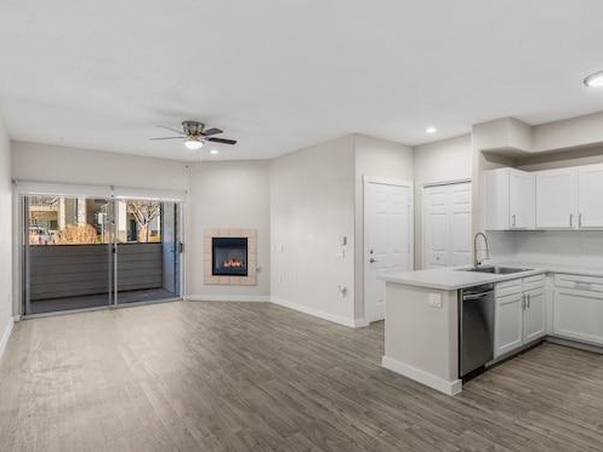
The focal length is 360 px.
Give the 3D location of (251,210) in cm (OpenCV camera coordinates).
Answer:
(-96, -30, 726)

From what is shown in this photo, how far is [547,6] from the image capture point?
86.3 inches

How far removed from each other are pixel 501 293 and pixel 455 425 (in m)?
1.58

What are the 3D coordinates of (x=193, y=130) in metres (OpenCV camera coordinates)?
(-1.36, -1.21, 4.74)

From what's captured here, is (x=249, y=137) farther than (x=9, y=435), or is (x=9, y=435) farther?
(x=249, y=137)

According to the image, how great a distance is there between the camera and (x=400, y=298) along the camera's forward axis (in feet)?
11.4

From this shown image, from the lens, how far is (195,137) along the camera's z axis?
15.6ft

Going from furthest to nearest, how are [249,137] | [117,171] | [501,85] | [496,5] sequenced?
[117,171]
[249,137]
[501,85]
[496,5]

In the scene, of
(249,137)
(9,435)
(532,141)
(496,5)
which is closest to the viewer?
(496,5)

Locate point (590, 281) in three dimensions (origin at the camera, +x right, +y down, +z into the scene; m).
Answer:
(3.21, 0.62, 3.80)

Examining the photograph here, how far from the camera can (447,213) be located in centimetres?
550

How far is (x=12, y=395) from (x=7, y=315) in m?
2.44

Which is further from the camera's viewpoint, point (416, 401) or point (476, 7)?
point (416, 401)

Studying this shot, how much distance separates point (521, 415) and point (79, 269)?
25.3ft

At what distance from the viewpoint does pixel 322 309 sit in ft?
18.9

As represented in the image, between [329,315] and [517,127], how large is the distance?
3670mm

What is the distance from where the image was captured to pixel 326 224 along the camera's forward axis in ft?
18.7

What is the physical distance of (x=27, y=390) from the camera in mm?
3348

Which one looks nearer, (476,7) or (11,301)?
(476,7)

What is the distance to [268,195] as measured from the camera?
284 inches

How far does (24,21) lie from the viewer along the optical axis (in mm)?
2581

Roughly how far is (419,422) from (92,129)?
530 cm

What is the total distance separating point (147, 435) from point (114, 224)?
5.01 meters
